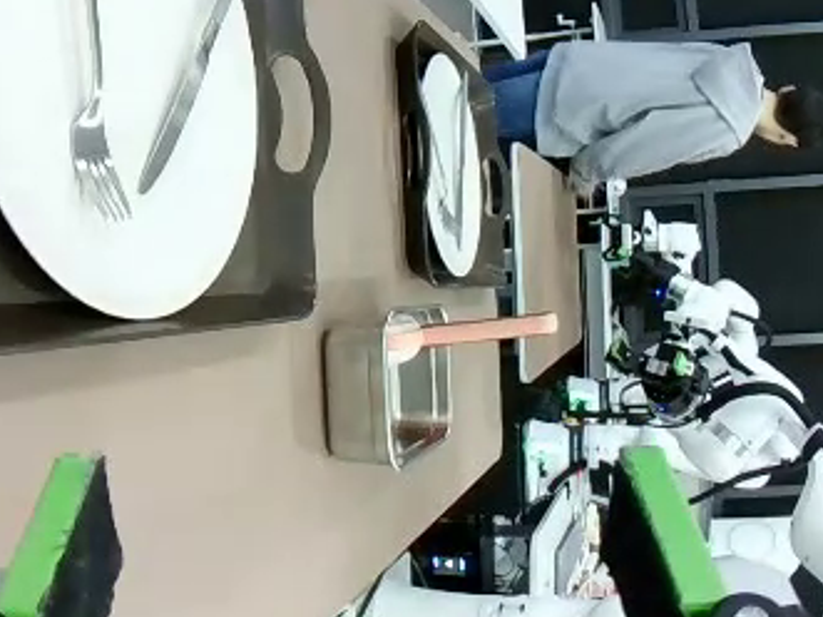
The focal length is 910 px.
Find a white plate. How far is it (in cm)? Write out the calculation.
Pixel: (438, 85)
Opposite edges: (448, 57), (457, 274)
Span in the image = √((457 − 448)² + (274 − 57)²) = 217 px
Physical span ≈ 25.4 cm
Depth = focal length × physical span / span in the image = 910 × 25.4 / 217 = 106.5 cm
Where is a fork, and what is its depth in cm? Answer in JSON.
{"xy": [90, 148], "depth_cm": 41.1}
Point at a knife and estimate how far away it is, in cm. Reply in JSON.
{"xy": [195, 70], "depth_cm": 50.1}
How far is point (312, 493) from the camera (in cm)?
65.3
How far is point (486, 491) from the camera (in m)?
2.10
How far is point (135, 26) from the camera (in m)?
0.46
